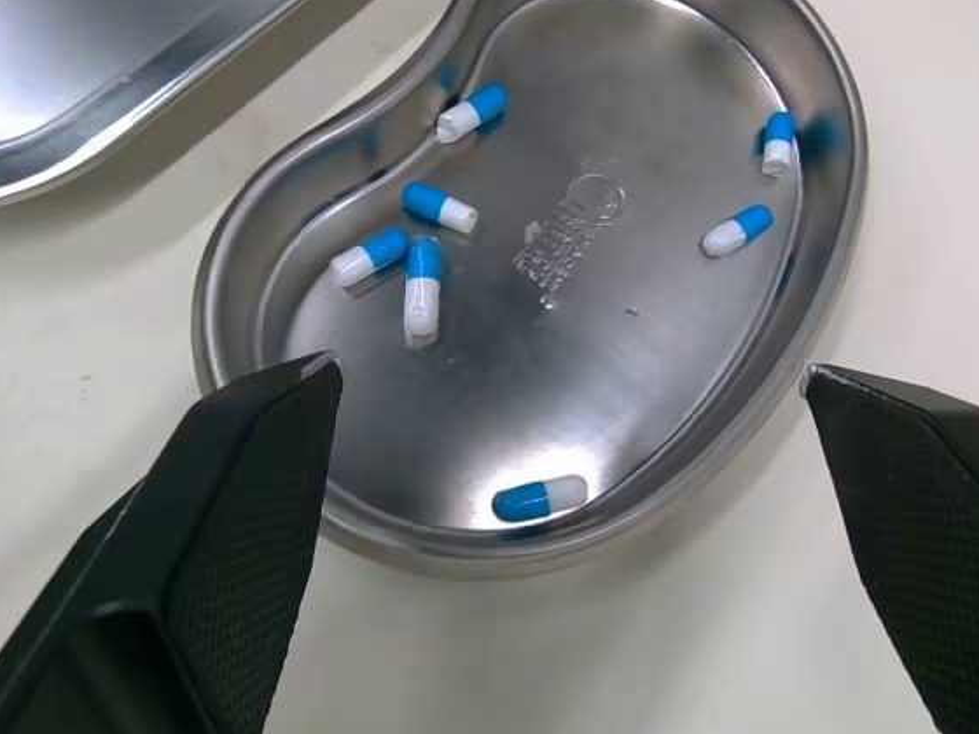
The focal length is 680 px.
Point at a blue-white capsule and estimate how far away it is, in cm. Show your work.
Location: (534, 500)
Edge pixels: (493, 508), (586, 491)
Apparent size = √((586 − 493)² + (508 − 491)²) = 95 px
Actual size ≈ 2.1 cm
Distance from the camera = focal length × actual size / apparent size = 680 × 2.1 / 95 = 15.0 cm
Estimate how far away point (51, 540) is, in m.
0.139
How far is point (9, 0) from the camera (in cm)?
17.6
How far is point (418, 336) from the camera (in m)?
0.161
